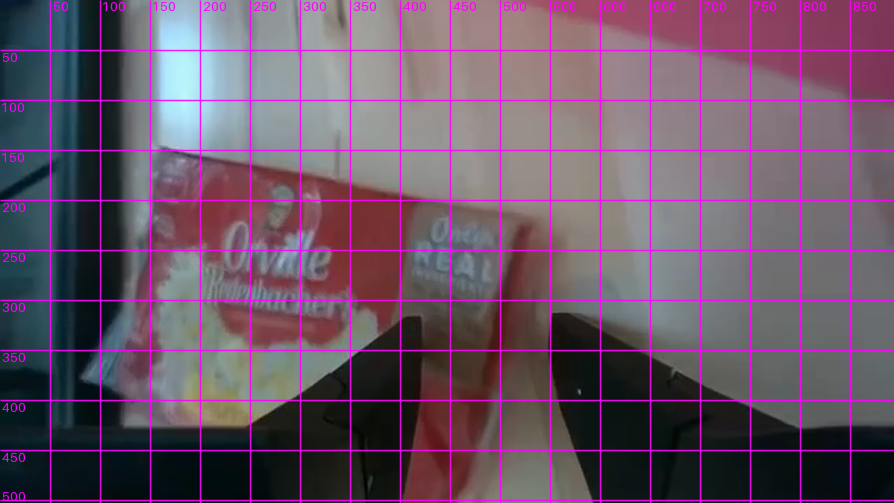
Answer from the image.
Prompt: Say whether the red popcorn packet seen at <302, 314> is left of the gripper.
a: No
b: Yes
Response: b

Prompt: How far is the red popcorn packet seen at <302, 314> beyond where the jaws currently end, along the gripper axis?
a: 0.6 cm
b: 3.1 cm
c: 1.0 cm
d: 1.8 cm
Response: b

